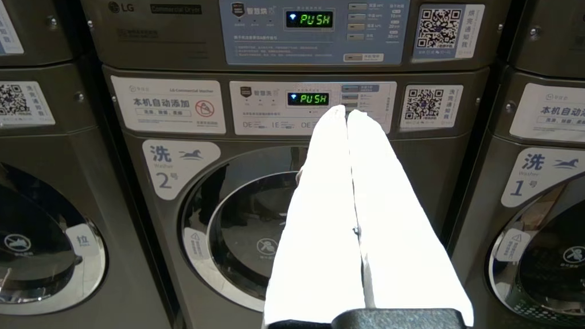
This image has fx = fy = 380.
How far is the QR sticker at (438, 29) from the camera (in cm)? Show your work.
Real span ≈ 6.0 cm
Endpoints: (438, 48), (440, 8)
Span in pixels = sqrt((440 - 438)^2 + (48 - 8)^2) = 40 px
Distance from the camera = focal length * real span / span in pixels = 380 * 6.0 / 40 = 57.0 cm
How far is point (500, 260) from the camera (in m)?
0.872
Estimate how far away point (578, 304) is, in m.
0.939
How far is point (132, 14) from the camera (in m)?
0.564
